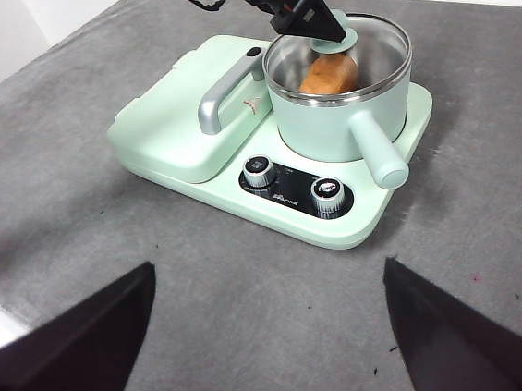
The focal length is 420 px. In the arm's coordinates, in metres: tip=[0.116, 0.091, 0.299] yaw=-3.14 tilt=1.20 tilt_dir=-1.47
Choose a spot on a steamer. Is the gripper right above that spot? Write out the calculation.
Steamer: pixel (336, 129)
Going straight down, the gripper lands: below the picture
Error right in the picture ≈ 0.032 m
Error up in the picture ≈ 0.273 m
Picture right, in the arm's axes = (cos(yaw), sin(yaw)) = (cos(-3.14), sin(-3.14)) = (-1.000, -0.002)
Picture up, in the arm's axes = (-sin(yaw), cos(yaw)) = (0.002, -1.000)
Move = error right · picture right + error up · picture up = 0.032 · (-1.000, -0.002) + 0.273 · (0.002, -1.000) = (-0.031, -0.273) m
Goal = tip + move = (0.116, 0.091) + (-0.031, -0.273) = (0.085, -0.182) m
Distance to move = √((-0.031)² + (-0.273)²) = 0.275 m
Lined up (within 0.02 m)? 0.275 ≥ 0.02, so no
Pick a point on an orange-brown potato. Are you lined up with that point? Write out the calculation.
Orange-brown potato: pixel (331, 74)
Going straight down, the gripper lands: below the picture
Error right in the picture ≈ 0.036 m
Error up in the picture ≈ 0.322 m
Picture right, in the arm's axes = (cos(yaw), sin(yaw)) = (cos(-3.14), sin(-3.14)) = (-1.000, -0.002)
Picture up, in the arm's axes = (-sin(yaw), cos(yaw)) = (0.002, -1.000)
Move = error right · picture right + error up · picture up = 0.036 · (-1.000, -0.002) + 0.322 · (0.002, -1.000) = (-0.035, -0.322) m
Goal = tip + move = (0.116, 0.091) + (-0.035, -0.322) = (0.081, -0.231) m
Distance to move = √((-0.035)² + (-0.322)²) = 0.324 m
Lined up (within 0.02 m)? 0.324 ≥ 0.02, so no
